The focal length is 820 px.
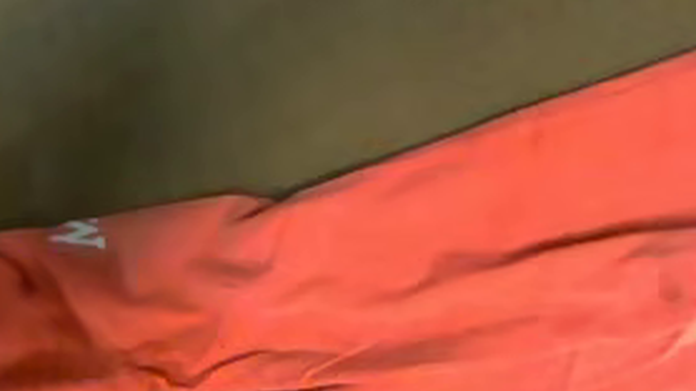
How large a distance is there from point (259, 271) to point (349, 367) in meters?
0.082

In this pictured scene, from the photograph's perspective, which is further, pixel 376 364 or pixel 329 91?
pixel 329 91

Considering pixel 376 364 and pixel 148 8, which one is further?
pixel 148 8

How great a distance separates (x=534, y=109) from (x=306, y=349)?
0.619ft

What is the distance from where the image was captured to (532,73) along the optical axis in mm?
444

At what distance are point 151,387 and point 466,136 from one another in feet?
0.786

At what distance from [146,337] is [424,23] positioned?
253 millimetres

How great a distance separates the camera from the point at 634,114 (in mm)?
413

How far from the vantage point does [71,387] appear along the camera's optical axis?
1.708 feet

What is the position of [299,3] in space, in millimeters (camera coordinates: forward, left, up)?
(519, 30, 122)

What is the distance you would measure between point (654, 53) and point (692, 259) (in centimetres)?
11.1

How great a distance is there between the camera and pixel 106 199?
1.848 feet

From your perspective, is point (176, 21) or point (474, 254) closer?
point (474, 254)

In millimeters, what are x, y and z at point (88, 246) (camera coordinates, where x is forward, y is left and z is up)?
(549, 164, -32)

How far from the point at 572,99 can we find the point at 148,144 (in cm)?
28.1

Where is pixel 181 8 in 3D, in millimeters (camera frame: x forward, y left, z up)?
(560, 110, 127)

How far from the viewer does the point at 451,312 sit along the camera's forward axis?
1.454 feet

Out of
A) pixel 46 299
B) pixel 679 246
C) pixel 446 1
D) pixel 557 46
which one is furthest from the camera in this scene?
pixel 46 299

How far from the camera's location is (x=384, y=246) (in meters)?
0.466

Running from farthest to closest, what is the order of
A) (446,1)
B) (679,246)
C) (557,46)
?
(446,1)
(557,46)
(679,246)

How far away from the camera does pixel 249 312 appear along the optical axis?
49.7 cm

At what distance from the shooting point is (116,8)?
23.04 inches

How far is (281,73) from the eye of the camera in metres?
0.517
